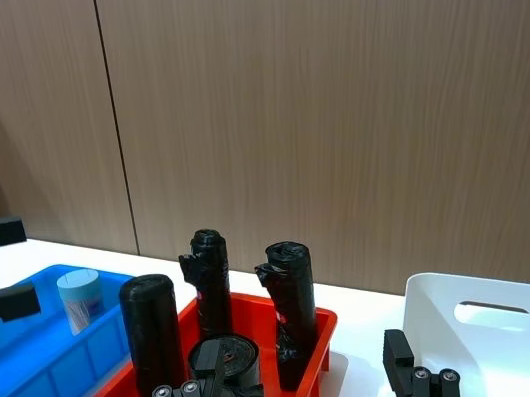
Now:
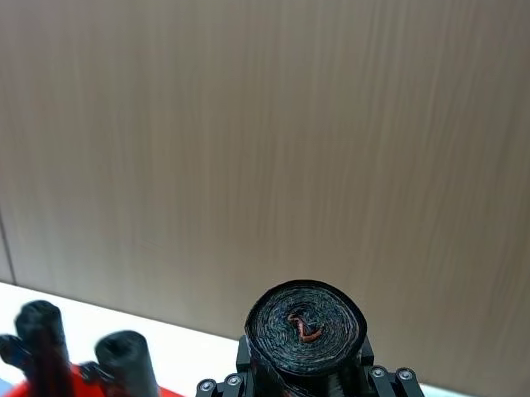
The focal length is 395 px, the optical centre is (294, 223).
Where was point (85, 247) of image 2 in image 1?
[203, 214]
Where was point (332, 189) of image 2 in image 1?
[429, 136]
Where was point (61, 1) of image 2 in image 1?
[191, 3]
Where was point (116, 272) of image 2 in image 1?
[230, 234]
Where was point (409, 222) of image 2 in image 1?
[501, 157]
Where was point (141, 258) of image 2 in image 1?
[253, 219]
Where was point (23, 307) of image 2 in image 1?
[195, 234]
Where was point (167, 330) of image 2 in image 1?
hidden
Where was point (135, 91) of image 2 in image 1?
[252, 70]
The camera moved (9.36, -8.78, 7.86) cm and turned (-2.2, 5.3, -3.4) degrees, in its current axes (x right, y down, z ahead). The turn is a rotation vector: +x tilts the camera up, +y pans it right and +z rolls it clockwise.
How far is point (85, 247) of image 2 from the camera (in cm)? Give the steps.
Same point in image 1: (203, 214)
Lens distortion: small
Corrected for the turn = (203, 214) rotated by (2.2, -5.3, 3.4) degrees = (165, 192)
Shift in x = 165 - 85 = 80 px
Pixels from centre = 165 - 294 = -129 px
Depth = (focal length · move right - pixels from centre · move ahead) / shift = (395 · 9.36 - (-129) · 7.86) / 80 = (3697.2 - (-1013.94)) / 80 = 4711.14 / 80 = 58.9 cm
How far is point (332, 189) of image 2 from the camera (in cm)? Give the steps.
Same point in image 1: (429, 136)
Lens distortion: small
Corrected for the turn = (429, 136) rotated by (2.2, -5.3, 3.4) degrees = (396, 130)
Shift in x = 396 - 332 = 64 px
Pixels from centre = 396 - 294 = 102 px
Depth = (focal length · move right - pixels from centre · move ahead) / shift = (395 · 9.36 - 102 · 7.86) / 64 = (3697.2 - 801.72) / 64 = 2895.48 / 64 = 45.2 cm
